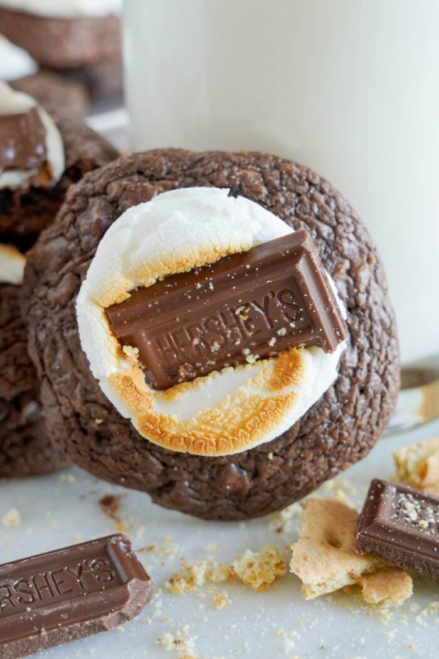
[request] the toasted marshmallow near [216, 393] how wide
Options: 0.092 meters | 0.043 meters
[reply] 0.043 meters
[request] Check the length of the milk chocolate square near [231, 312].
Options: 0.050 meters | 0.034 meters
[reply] 0.034 meters
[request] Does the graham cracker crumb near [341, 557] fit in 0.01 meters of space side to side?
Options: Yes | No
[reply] No
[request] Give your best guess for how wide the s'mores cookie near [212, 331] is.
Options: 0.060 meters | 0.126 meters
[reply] 0.060 meters
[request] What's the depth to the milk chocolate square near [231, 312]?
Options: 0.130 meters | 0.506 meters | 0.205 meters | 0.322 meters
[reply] 0.205 meters
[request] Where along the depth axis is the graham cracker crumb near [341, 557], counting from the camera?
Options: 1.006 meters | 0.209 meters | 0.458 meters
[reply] 0.209 meters
